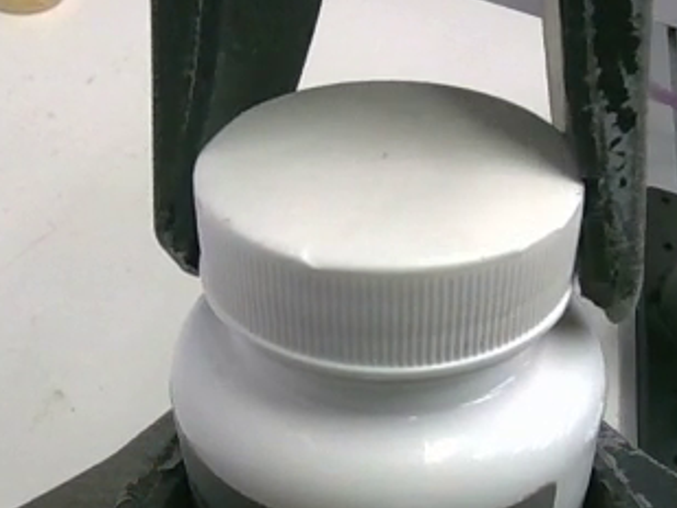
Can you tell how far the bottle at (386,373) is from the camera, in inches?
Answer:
3.1 inches.
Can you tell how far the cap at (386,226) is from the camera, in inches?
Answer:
3.0 inches.
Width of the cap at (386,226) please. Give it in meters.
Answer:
0.036 meters.
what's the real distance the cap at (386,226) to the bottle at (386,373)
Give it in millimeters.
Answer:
13 millimeters.
